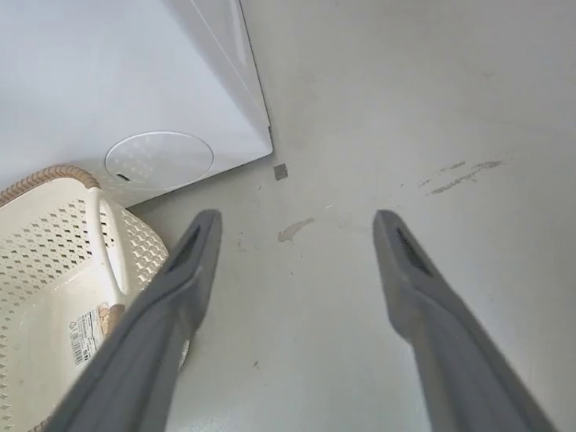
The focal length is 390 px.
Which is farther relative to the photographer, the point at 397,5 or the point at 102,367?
the point at 397,5

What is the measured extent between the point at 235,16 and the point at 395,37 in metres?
0.23

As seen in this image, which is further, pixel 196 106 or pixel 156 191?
pixel 156 191

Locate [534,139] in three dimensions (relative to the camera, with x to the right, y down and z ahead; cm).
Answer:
(25.5, -7.9, 39.1)

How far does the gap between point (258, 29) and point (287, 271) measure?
382 millimetres

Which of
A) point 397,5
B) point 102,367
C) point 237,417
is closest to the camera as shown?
point 102,367

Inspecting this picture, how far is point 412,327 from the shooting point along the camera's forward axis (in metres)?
0.08

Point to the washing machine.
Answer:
(45,54)

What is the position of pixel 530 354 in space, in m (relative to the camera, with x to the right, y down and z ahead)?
(0.209, 0.119, 0.332)

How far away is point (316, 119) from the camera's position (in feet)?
1.59

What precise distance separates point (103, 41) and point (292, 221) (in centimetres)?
26.0

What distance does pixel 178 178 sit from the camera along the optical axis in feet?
1.47

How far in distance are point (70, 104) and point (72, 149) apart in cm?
6.3

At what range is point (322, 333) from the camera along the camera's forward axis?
1.281ft

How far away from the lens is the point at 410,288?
0.08 metres

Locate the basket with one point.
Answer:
(7, 329)

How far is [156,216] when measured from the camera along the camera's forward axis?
19.93 inches

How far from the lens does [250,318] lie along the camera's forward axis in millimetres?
418

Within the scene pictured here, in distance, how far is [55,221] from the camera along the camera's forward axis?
424 millimetres
